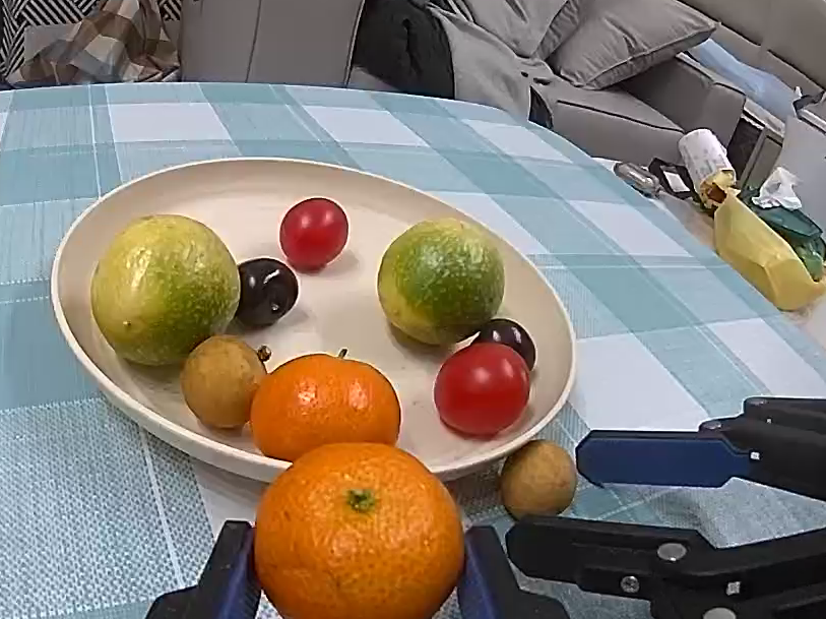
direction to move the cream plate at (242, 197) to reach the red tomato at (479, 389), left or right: right
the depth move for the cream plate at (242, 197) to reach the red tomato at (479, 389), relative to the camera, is closer
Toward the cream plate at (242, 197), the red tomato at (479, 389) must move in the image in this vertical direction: up.
